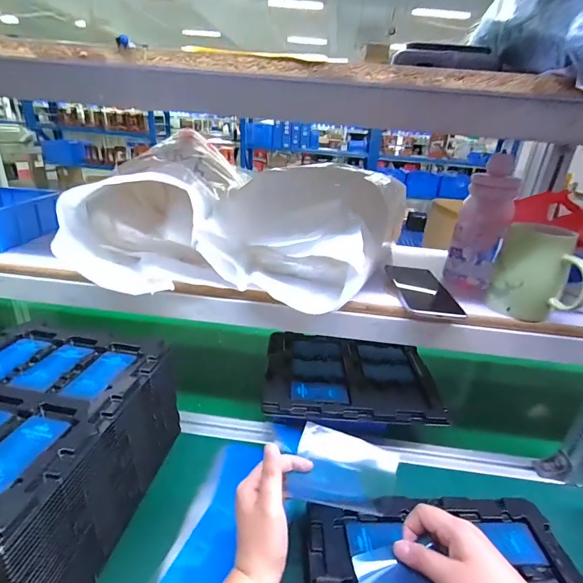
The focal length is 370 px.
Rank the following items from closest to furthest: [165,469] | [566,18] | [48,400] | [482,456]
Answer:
[566,18]
[48,400]
[165,469]
[482,456]

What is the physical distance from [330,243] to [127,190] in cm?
39.7

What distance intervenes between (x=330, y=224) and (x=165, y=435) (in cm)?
37.4

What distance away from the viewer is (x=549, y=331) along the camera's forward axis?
0.486 metres

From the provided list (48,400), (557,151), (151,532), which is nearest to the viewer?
(48,400)

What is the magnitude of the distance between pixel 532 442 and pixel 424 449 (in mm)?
191

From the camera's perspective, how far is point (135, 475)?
0.448 m

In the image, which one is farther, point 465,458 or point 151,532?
point 465,458

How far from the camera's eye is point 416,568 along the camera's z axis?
33.2cm

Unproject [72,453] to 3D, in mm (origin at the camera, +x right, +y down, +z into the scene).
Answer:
(-197, 145, 332)

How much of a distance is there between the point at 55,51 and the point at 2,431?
36.8 cm

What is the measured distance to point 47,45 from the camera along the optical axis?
0.368m

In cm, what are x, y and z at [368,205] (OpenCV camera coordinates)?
(11.5, -12.8, 54.8)

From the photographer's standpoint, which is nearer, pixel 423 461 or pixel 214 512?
pixel 214 512

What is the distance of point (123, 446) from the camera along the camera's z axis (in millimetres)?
414

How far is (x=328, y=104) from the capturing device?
133.8 centimetres

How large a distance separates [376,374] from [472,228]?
0.296 meters

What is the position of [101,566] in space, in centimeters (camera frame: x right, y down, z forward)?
(-20.1, 29.0, 39.0)

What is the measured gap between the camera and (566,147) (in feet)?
2.022

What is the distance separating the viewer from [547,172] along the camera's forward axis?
0.648 metres

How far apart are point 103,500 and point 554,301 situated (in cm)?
56.5

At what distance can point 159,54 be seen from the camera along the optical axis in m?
0.359

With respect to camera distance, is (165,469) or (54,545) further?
(165,469)
